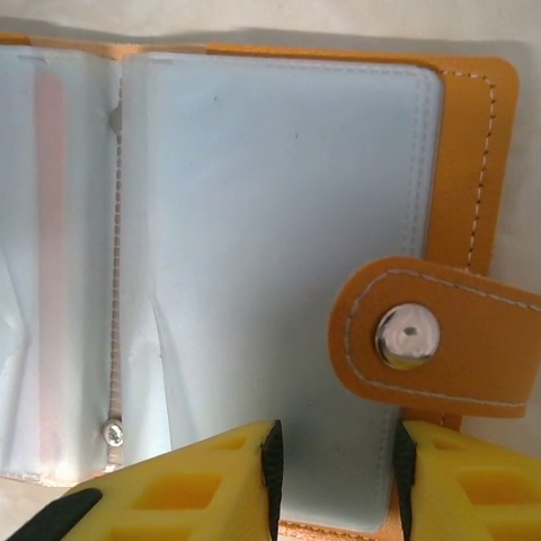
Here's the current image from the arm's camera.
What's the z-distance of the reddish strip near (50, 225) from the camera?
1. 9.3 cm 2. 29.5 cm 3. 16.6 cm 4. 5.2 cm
1

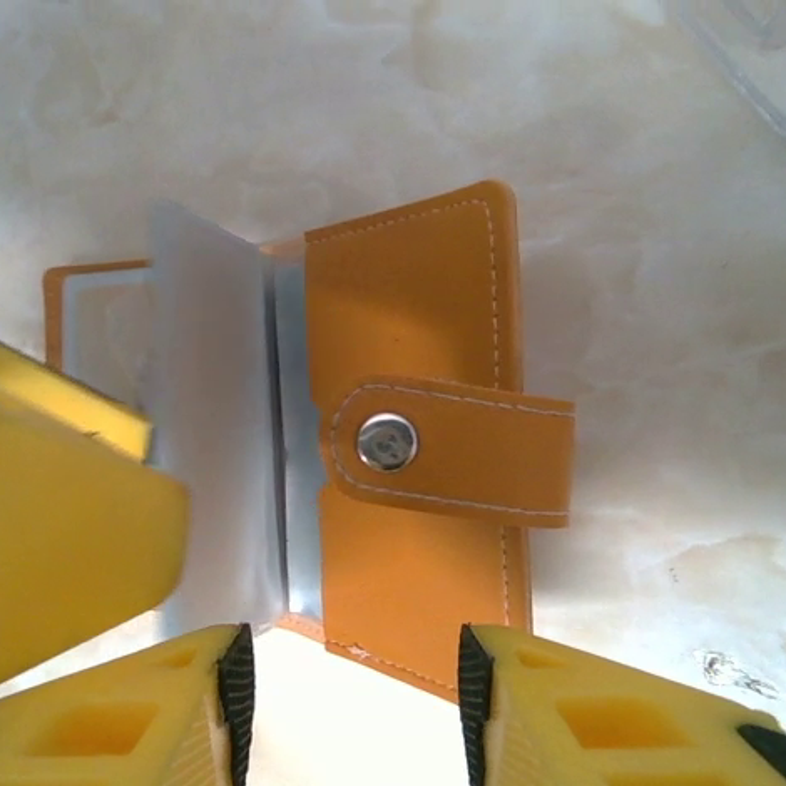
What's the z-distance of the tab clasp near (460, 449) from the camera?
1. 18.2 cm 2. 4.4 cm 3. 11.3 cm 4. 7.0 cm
3

